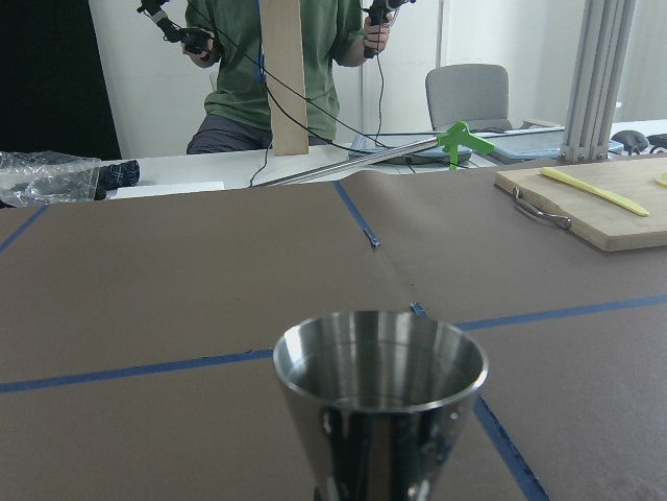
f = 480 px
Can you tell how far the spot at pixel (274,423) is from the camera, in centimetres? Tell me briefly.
28.7 centimeters or so.
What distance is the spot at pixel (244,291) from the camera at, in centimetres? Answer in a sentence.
It's 43.0 centimeters away.
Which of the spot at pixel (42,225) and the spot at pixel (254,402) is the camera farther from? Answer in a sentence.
The spot at pixel (42,225) is deeper.
